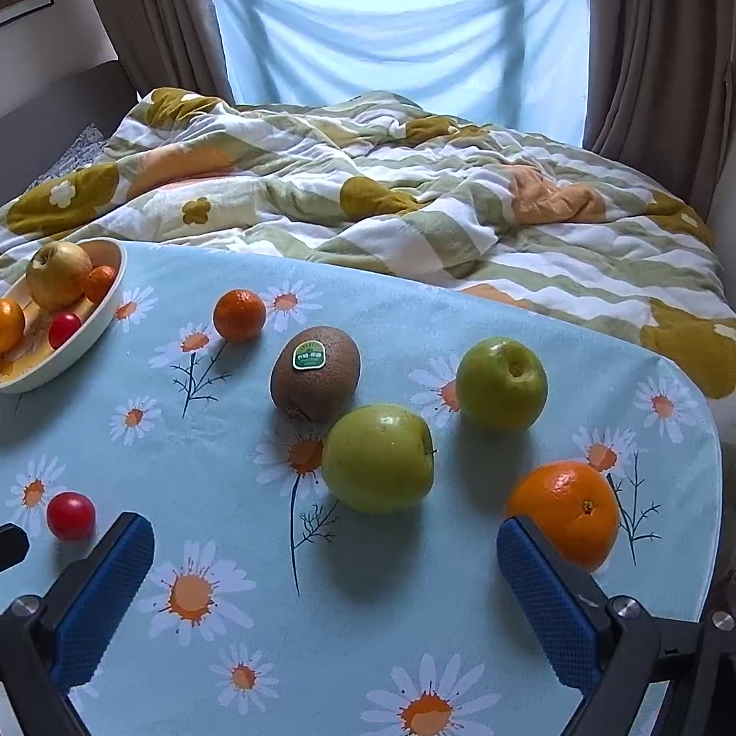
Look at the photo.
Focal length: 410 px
[request] Which one's further back, the red tomato at 71,512 or the small orange fruit at 567,500?
[reply] the red tomato
[request] Which is closer to the camera if you compare the kiwi at 311,385 and the cream plate at 48,361?
[reply] the kiwi
[request] Quick check: width of the kiwi at 311,385?
[reply] 47mm
